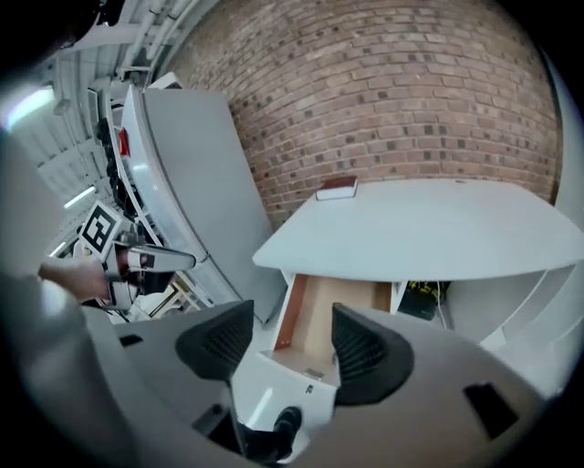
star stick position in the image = no star stick in view
